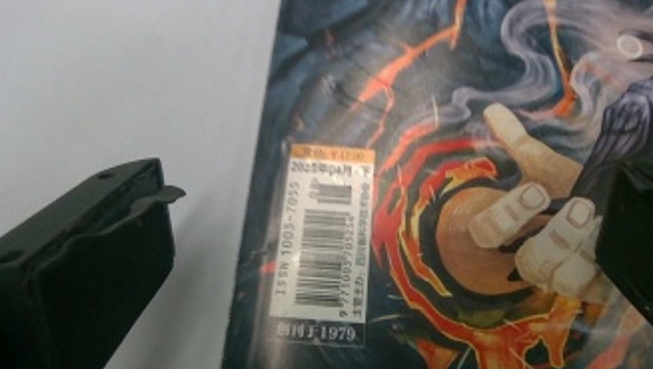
<question>From where this photo was taken, how far away is the magazine @ (x=494, y=180) (centimeters)?</question>
<answer>Approx. 9.6 centimetres.</answer>
<question>Tell me how far into the scene the barcode label @ (x=326, y=238) sits, measured from the camera. Use centimeters.</question>
<answer>Approx. 9.5 centimetres.</answer>
<question>Looking at this photo, is point (x=98, y=284) or point (x=454, y=146) farther from where the picture was taken?</question>
<answer>Point (x=454, y=146).</answer>
